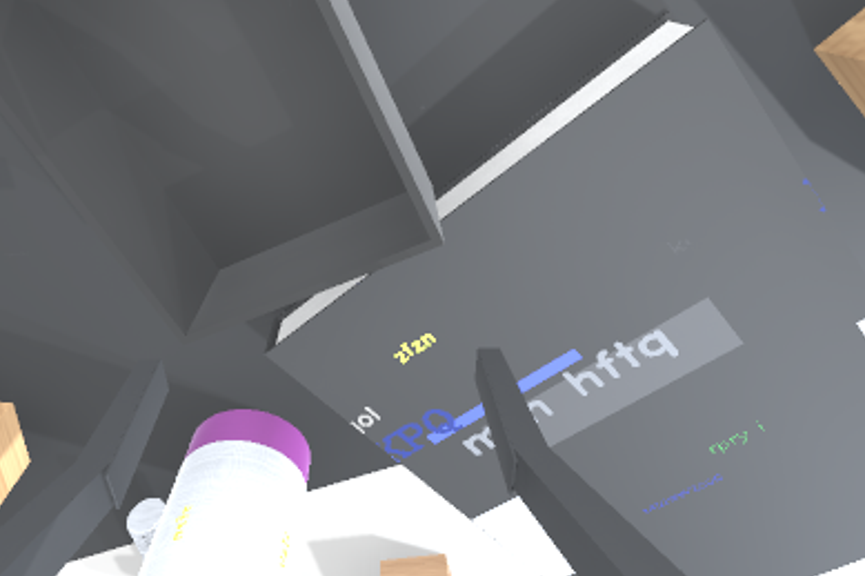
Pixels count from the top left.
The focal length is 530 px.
gripper centering move for the bottle (mm; count right and up as positive) ... (-32, -72)
depth of the bottle (mm) ... 165
alignment offset from the gripper axis to the spot at pixel x=701, y=134 (mm; count right and up as positive) ... (+97, +50)
in-plane offset from the gripper's centerline to the spot at pixel x=181, y=517 (mm; use signs: + is right and up) ... (-49, -74)
